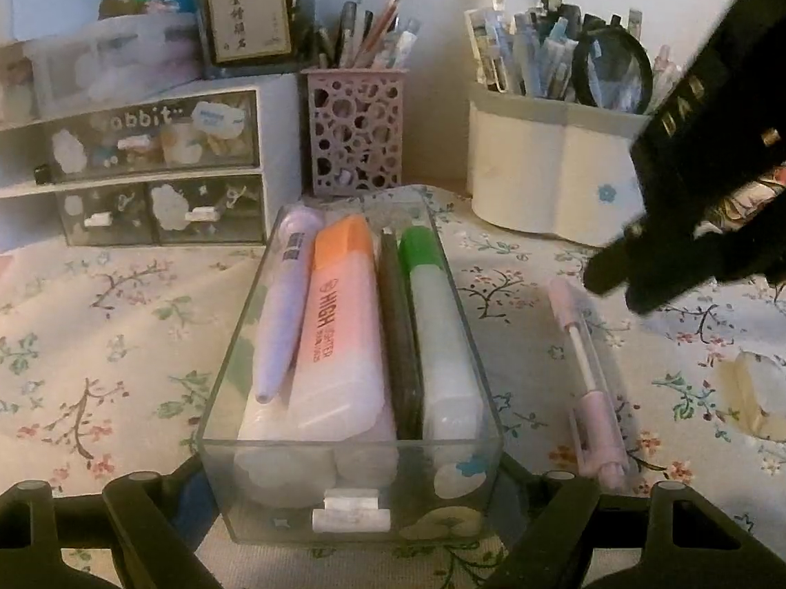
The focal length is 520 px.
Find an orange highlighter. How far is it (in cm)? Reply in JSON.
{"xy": [338, 324], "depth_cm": 14.6}
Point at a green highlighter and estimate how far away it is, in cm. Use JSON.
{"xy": [442, 324], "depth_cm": 14.9}
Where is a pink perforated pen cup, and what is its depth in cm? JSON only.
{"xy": [352, 134], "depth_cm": 35.1}
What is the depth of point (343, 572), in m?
0.129
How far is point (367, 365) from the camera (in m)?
0.130
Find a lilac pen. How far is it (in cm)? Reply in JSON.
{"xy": [280, 310], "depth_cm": 15.7}
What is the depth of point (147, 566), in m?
0.065
